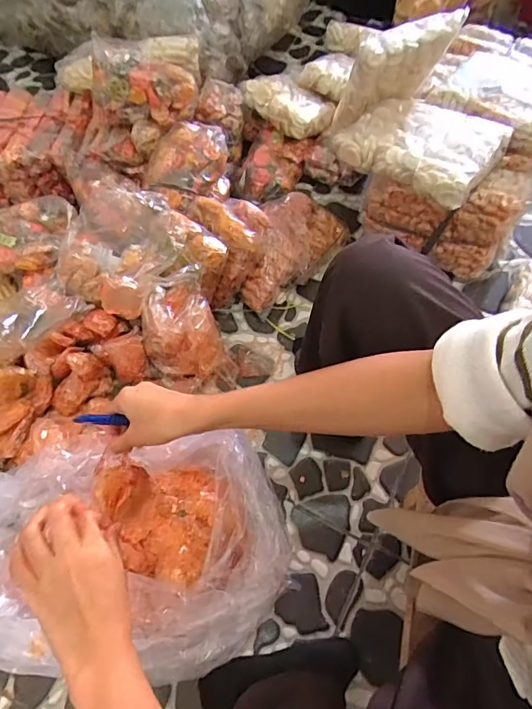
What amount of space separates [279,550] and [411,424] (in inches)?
10.06

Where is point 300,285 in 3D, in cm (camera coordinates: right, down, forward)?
(6.4, -12.9, 87.2)

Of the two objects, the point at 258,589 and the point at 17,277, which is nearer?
the point at 258,589

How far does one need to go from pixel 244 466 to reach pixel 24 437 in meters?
0.375

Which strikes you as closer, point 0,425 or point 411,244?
point 0,425

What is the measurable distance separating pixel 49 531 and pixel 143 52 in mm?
832

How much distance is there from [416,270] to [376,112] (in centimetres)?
47.0

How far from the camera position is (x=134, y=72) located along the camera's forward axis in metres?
0.803

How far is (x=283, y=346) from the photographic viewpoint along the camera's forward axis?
0.825 meters

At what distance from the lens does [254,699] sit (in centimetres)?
45.9

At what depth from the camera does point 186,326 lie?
73.9cm

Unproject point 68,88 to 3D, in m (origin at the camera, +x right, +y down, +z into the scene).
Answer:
(-0.386, -0.519, 0.913)

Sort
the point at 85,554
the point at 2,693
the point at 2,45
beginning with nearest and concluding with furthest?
the point at 85,554, the point at 2,693, the point at 2,45

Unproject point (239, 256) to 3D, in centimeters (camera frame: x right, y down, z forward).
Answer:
(-4.6, -16.9, 80.9)

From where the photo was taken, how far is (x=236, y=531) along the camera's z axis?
1.920 feet

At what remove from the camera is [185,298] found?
2.478 feet

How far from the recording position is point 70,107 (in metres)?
0.928

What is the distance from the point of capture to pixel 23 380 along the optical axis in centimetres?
73.2

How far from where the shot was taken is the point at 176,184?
0.820 m

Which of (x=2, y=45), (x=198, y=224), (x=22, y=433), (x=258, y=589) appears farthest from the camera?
(x=2, y=45)

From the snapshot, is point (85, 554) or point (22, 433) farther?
point (22, 433)

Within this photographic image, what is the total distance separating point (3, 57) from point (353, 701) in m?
1.584

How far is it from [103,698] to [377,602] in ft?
1.442
